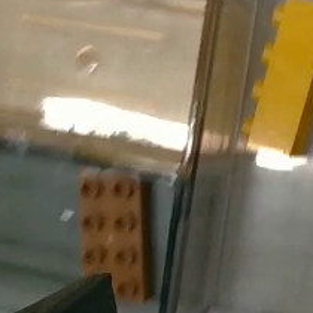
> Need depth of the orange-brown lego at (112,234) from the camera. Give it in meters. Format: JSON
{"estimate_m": 0.290}
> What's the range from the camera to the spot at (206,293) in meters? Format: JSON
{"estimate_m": 0.278}
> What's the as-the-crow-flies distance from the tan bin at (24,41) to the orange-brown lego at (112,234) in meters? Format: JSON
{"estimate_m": 0.107}
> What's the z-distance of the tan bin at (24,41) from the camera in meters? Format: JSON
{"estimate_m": 0.317}
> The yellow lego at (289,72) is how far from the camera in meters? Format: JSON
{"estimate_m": 0.237}
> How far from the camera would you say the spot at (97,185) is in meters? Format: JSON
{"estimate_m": 0.288}
